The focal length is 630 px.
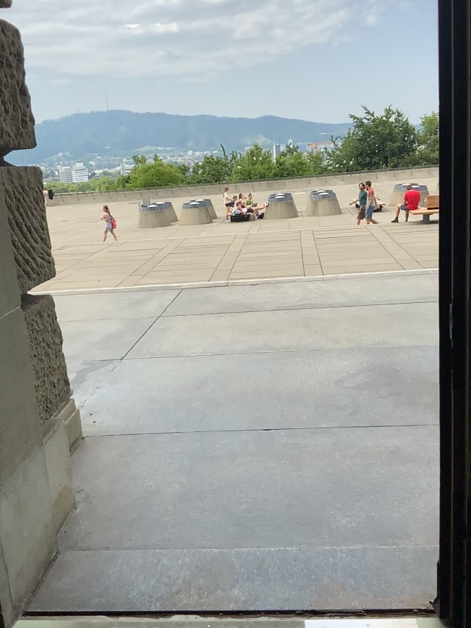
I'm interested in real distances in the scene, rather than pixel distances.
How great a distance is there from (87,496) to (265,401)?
4.35 feet

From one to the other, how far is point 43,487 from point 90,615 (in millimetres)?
520

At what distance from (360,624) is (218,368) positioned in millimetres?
2633

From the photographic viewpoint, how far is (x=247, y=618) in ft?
6.46

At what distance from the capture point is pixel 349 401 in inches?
144

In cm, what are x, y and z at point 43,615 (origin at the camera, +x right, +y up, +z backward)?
(-61, -96, -204)

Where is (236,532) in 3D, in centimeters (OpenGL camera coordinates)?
(0, -83, -244)

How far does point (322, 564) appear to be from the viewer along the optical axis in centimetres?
220

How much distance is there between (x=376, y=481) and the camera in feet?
8.95

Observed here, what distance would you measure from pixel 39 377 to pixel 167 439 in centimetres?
108

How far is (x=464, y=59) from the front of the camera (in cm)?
141

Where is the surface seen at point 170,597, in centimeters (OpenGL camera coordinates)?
(-21, -92, -208)

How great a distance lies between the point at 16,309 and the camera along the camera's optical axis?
2155 mm

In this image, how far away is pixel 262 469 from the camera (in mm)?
2920

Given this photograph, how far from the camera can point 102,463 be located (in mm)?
3068

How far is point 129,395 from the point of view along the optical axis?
3980mm

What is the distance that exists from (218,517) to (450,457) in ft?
3.78
